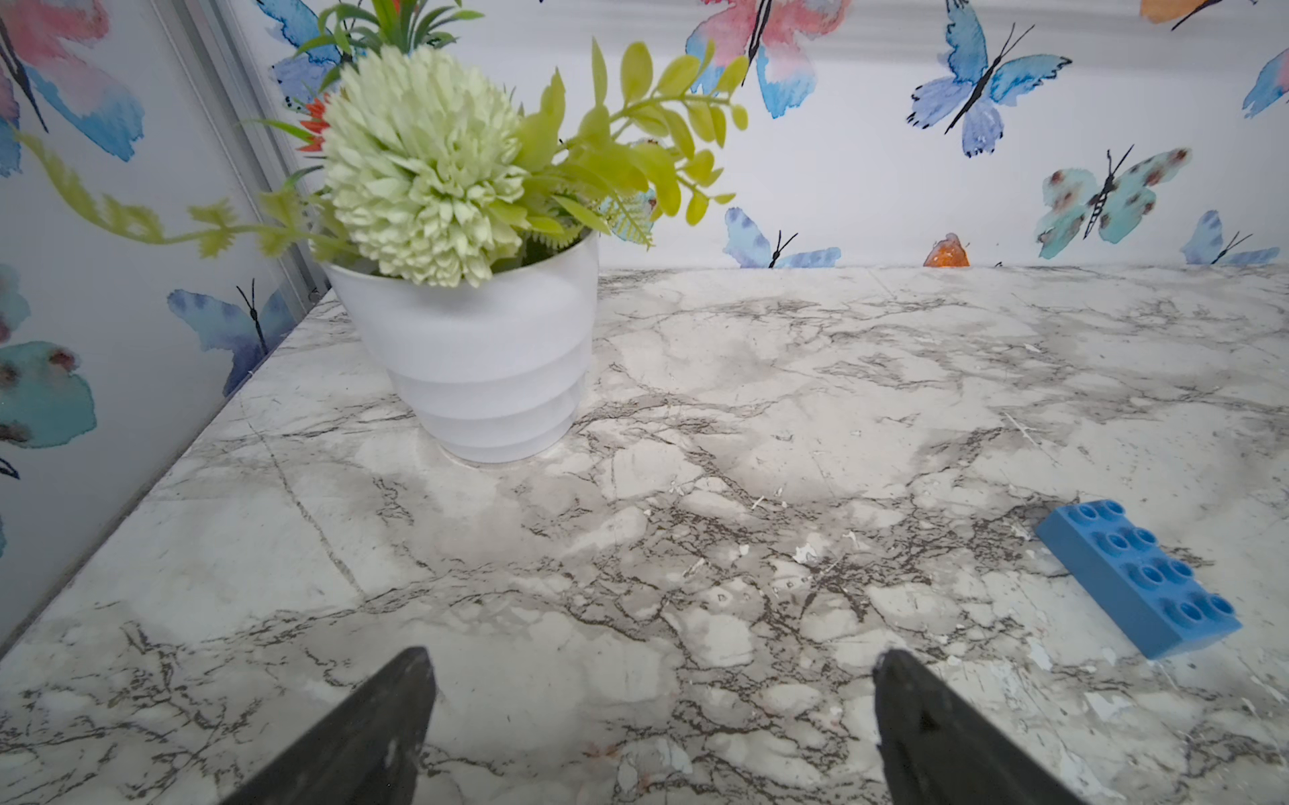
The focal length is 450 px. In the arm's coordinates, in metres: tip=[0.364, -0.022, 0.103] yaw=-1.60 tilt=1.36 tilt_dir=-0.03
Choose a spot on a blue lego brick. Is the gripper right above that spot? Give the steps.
Blue lego brick: pixel (1170, 616)
Spot straight below the gripper: (642, 796)
Error right in the picture ≈ 0.221 m
Error up in the picture ≈ 0.053 m
Picture right, in the arm's axes = (cos(yaw), sin(yaw)) = (cos(-1.60), sin(-1.60)) = (-0.029, -1.000)
Picture up, in the arm's axes = (-sin(yaw), cos(yaw)) = (1.000, -0.029)
Move = error right × picture right + error up × picture up = 0.221 × (-0.029, -1.000) + 0.053 × (1.000, -0.029) = (0.047, -0.223) m
New position = tip + move = (0.364, -0.022) + (0.047, -0.223) = (0.411, -0.245) m
Length of the move = √(0.047² + (-0.223)²) = 0.228 m
Lined up (within 0.02 m)? 0.228 ≥ 0.02, so no
